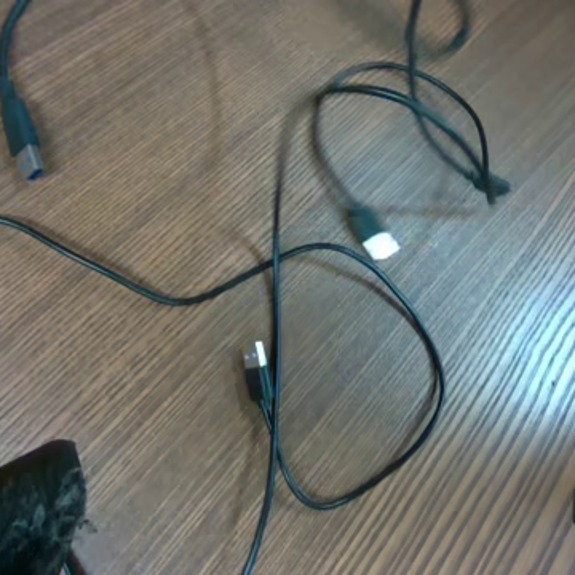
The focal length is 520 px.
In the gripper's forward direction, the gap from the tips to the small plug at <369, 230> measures 21.7 centimetres.
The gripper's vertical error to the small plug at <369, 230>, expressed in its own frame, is 3.1 centimetres down.
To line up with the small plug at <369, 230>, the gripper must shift right.
